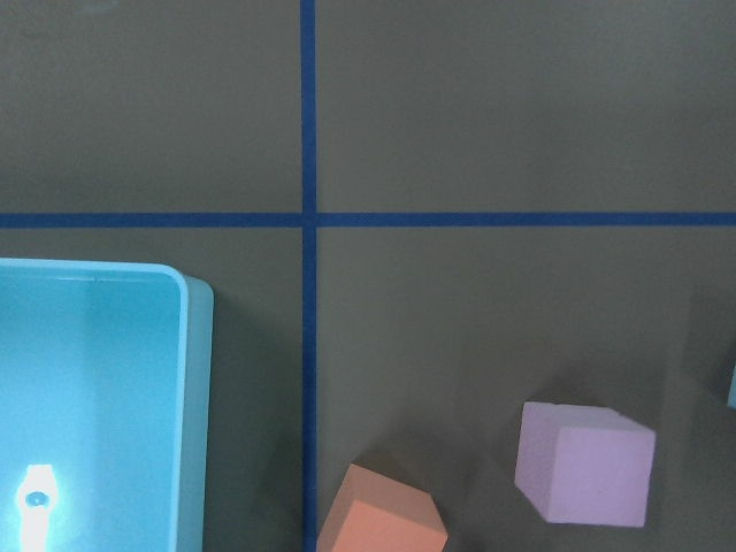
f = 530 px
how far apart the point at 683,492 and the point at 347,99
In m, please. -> 0.380
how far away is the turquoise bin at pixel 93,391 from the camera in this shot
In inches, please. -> 14.4
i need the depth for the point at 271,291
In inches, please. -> 14.8
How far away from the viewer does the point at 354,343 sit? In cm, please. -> 37.9
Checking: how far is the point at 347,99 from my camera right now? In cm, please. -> 37.6
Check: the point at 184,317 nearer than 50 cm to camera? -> yep
